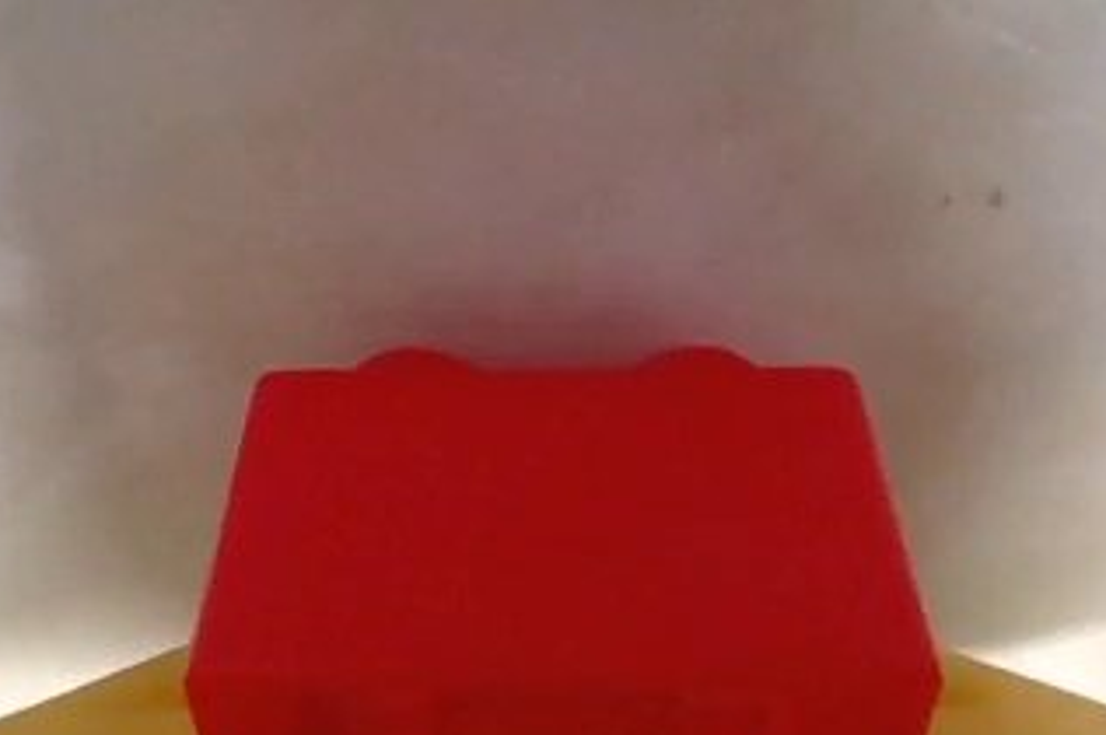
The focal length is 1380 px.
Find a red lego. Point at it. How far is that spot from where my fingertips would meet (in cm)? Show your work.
Where the fingertips would meet: at (534, 699), depth: about 9.3 cm
Red lego: at (568, 656), depth: about 5.9 cm
Ahead = object depth - fingertip depth = 5.9 - 9.3 = -3.4 cm
Right of the fingertips: about 0.1 cm
Down from the fingertips: about -1.5 cm
Straight-line distance = sqrt(ahead^2 + right^2 + down^2) = sqrt((-3.4)^2 + 0.1^2 + (-1.5)^2) = 3.7 cm
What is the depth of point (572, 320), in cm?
8.2
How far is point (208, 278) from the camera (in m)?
0.080
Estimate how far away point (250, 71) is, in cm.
7.3
